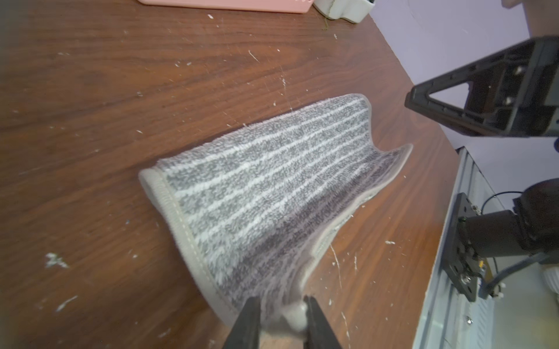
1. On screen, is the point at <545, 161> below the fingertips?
no
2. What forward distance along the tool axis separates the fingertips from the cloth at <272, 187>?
8.1 cm
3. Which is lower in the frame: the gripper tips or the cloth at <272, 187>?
the gripper tips
